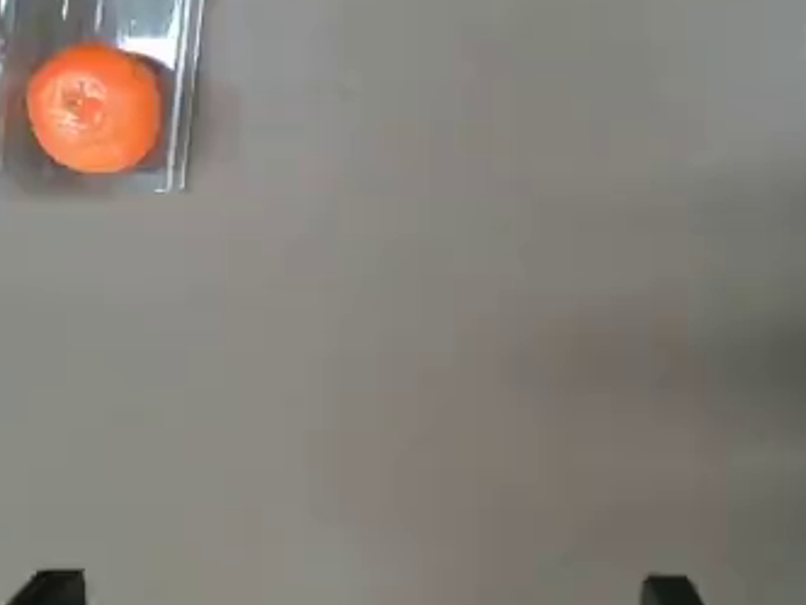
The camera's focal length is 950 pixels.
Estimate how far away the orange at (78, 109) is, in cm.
52.5
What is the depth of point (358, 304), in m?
0.634
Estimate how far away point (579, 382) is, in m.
0.640
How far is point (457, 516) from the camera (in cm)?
65.9
